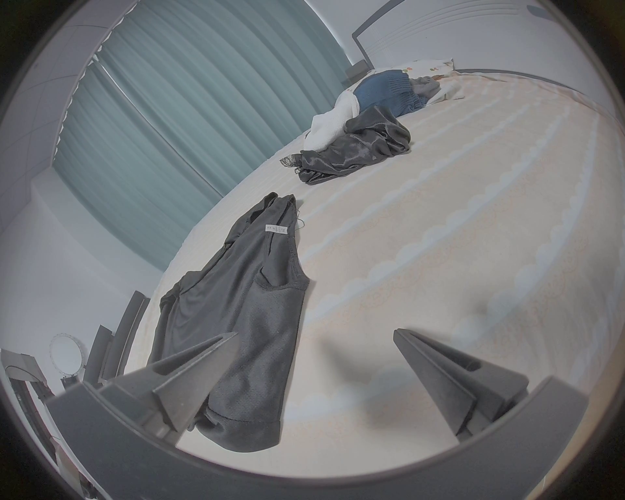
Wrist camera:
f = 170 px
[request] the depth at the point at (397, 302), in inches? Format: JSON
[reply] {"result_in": 4.4}
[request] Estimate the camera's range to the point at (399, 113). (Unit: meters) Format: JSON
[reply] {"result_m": 0.321}
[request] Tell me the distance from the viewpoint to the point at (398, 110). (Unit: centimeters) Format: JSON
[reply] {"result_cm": 31.4}
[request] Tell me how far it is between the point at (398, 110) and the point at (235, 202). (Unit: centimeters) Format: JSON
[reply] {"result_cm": 70.9}
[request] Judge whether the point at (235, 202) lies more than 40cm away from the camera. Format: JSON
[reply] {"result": true}
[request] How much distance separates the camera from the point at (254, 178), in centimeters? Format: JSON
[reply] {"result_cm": 83.8}
